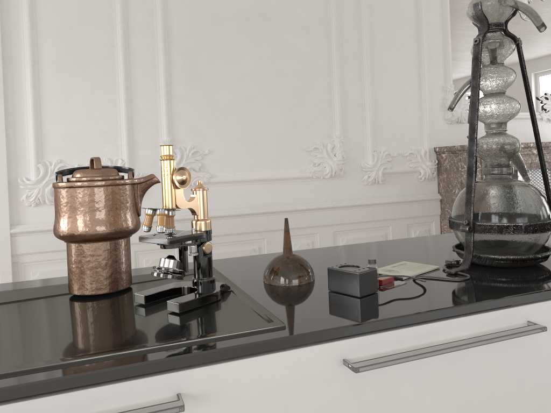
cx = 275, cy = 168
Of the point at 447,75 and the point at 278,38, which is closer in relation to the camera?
the point at 278,38

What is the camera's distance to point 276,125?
3814 mm

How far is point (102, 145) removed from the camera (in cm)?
335

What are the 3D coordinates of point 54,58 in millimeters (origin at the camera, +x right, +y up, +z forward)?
(-1512, 753, 3249)

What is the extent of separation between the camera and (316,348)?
695 mm

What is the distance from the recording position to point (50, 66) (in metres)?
3.24

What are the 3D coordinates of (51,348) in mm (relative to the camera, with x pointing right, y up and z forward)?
(-325, -262, 690)

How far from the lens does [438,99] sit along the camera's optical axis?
4.38 meters

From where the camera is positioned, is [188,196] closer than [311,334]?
No

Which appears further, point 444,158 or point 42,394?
point 444,158

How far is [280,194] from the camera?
3.82 meters

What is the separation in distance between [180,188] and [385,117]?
11.5 feet

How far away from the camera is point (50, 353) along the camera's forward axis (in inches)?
26.4

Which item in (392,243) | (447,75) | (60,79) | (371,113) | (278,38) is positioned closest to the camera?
(392,243)

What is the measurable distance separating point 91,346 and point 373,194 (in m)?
3.61

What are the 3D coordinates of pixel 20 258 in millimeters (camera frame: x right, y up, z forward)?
(-1693, -597, 3154)

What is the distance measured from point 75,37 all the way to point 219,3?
3.57ft

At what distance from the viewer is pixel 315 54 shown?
12.9 feet

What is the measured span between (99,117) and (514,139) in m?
2.91

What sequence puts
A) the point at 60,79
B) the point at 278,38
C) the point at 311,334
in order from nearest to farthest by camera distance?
1. the point at 311,334
2. the point at 60,79
3. the point at 278,38

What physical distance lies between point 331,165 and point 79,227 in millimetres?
3131

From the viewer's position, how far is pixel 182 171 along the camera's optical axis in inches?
34.9

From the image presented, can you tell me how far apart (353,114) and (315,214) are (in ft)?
3.03
